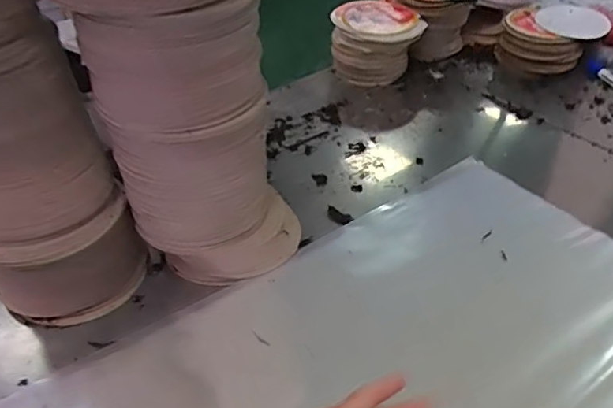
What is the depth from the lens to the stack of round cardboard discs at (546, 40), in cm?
104.2
